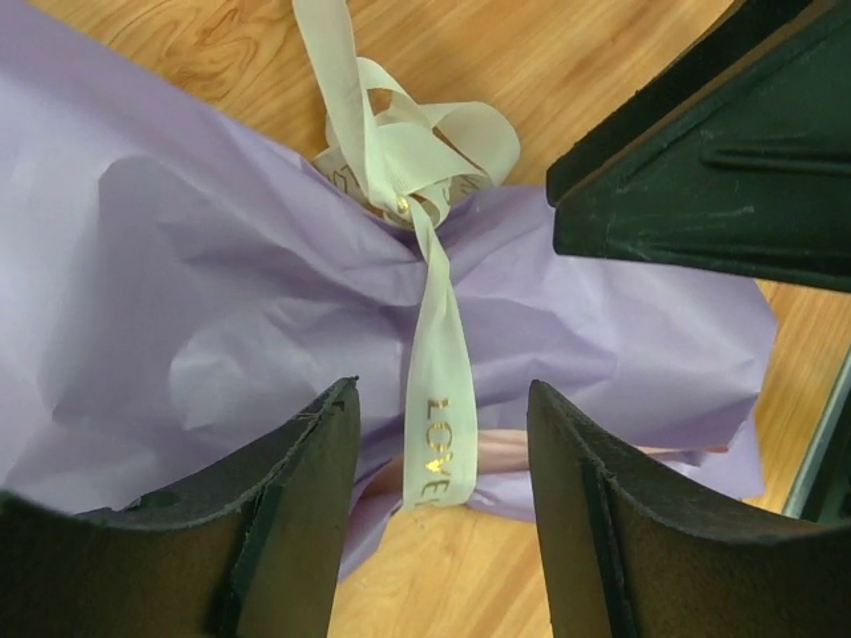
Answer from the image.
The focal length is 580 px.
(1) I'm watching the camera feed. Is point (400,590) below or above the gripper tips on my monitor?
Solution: below
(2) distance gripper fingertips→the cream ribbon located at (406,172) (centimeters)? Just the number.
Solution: 8.1
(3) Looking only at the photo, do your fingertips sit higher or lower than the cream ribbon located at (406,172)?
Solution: lower
